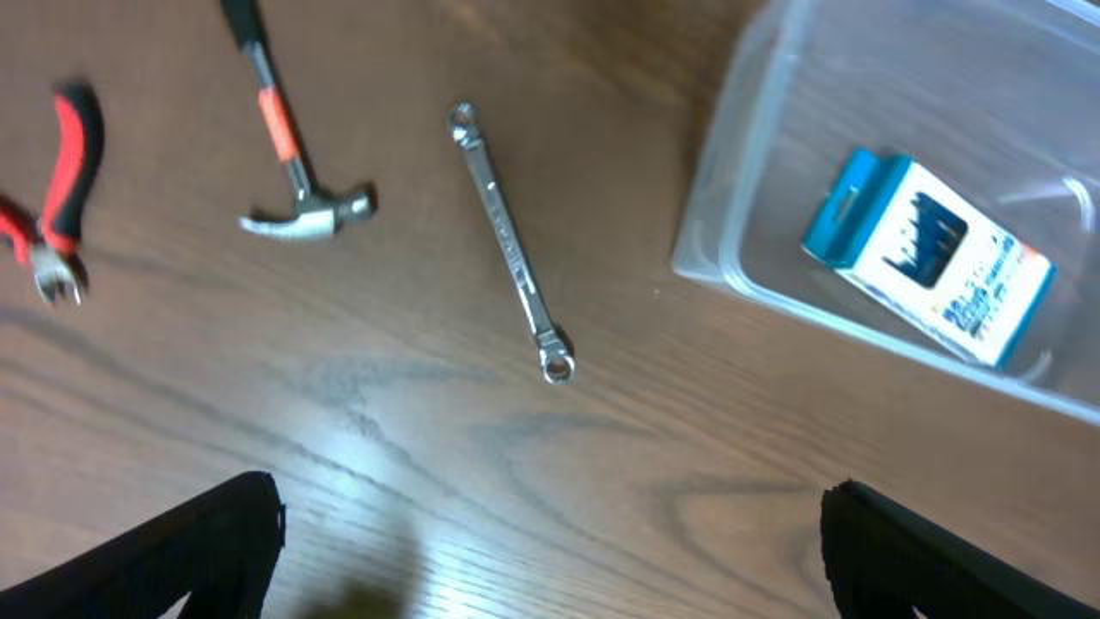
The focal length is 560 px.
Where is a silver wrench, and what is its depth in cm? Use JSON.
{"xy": [556, 358], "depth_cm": 32.3}
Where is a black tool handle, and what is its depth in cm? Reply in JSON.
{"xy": [74, 97], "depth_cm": 27.8}
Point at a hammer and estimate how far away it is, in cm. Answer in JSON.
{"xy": [322, 212], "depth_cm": 29.4}
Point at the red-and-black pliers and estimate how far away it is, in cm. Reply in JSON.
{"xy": [43, 241], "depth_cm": 28.1}
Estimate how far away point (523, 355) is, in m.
0.324
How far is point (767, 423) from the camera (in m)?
0.349
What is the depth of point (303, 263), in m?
0.303
